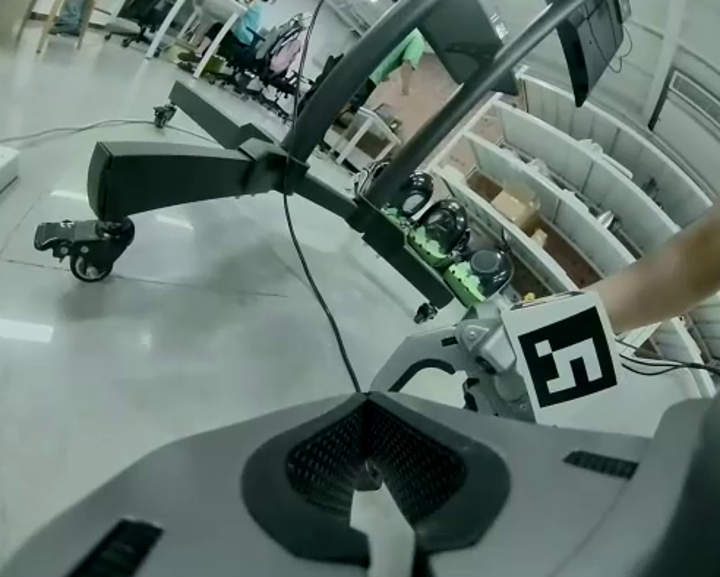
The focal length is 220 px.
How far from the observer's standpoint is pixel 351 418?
9.2 centimetres

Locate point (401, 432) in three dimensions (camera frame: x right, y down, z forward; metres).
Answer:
(0.016, 0.057, 0.077)

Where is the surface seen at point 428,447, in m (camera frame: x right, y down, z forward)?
(0.023, 0.054, 0.063)

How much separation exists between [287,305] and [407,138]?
3.255m

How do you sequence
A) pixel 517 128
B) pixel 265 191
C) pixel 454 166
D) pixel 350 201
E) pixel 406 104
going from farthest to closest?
pixel 406 104 → pixel 454 166 → pixel 517 128 → pixel 350 201 → pixel 265 191

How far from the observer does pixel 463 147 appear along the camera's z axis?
7.085ft

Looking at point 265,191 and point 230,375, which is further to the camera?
point 265,191

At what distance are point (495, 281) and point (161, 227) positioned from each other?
142.4 cm

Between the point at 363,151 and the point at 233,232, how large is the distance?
3.324m

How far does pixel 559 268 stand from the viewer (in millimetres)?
1141

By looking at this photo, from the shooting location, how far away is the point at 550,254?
161.3 cm

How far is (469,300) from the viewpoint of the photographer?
122.6 centimetres

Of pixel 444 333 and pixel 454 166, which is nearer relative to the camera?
pixel 444 333

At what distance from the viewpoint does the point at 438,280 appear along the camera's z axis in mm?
480

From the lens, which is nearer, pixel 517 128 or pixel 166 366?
pixel 166 366

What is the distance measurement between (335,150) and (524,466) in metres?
3.049

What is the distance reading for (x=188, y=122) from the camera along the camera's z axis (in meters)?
0.480

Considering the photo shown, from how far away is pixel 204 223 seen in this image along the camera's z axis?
27.4 cm

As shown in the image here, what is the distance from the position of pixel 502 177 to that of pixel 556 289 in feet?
3.803

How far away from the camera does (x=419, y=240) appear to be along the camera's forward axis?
1.388m

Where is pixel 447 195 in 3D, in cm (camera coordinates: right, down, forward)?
(95.8, -102.9, 223.6)

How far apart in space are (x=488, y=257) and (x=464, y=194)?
0.688 meters

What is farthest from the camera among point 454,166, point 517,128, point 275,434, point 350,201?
point 454,166
